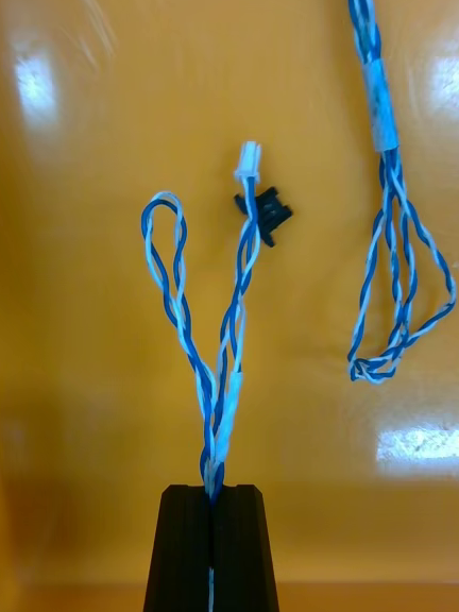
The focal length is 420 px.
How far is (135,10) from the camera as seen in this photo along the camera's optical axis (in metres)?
0.090

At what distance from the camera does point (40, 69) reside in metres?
0.094

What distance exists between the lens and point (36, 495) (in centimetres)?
13.9

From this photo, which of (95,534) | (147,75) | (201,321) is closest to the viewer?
(147,75)

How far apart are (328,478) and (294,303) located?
63 mm

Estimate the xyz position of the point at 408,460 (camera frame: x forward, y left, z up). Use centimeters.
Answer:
(13.7, -5.7, -4.9)

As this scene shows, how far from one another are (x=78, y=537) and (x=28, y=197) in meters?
0.117

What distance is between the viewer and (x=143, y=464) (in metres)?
0.135

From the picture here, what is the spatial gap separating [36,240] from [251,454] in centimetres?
9.0

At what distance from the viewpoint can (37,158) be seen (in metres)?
0.101

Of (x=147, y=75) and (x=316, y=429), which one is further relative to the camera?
(x=316, y=429)

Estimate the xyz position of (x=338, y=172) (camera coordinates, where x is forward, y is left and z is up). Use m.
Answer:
(0.104, -0.027, 0.033)

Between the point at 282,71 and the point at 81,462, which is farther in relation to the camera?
the point at 81,462

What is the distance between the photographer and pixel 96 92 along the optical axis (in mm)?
96

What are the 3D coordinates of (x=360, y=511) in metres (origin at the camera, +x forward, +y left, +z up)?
(0.144, -0.044, -0.069)

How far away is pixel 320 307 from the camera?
4.59 inches

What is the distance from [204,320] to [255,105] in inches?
2.22

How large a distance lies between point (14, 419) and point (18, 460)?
0.053ft

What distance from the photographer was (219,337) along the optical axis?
0.119 meters

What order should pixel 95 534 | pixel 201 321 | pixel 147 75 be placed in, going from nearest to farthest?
pixel 147 75 < pixel 201 321 < pixel 95 534

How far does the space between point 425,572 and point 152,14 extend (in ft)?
0.642

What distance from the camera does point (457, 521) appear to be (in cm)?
14.7
